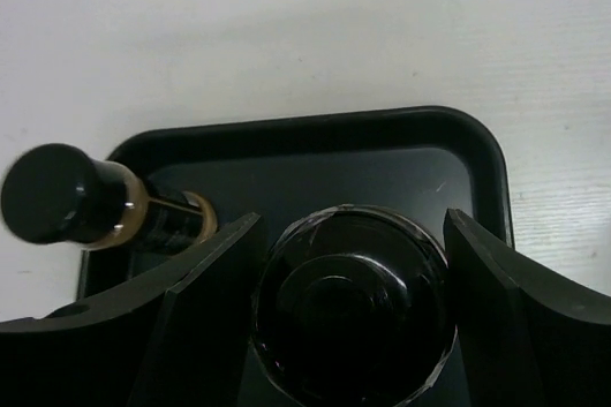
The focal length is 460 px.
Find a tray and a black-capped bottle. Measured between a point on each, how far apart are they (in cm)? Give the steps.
Tray: at (379, 143), depth ≈ 26.6 cm
Black-capped bottle: at (351, 316), depth ≈ 10.5 cm
Difference across the image ≈ 4.8 cm
Depth difference = 26.6 - 10.5 = 16.1 cm
Straight-line distance = √(difference across the image² + depth difference²) = √(4.8² + 16.1²) = 16.8 cm
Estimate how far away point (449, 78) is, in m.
0.276
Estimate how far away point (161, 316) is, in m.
0.077
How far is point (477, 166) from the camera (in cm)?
25.0
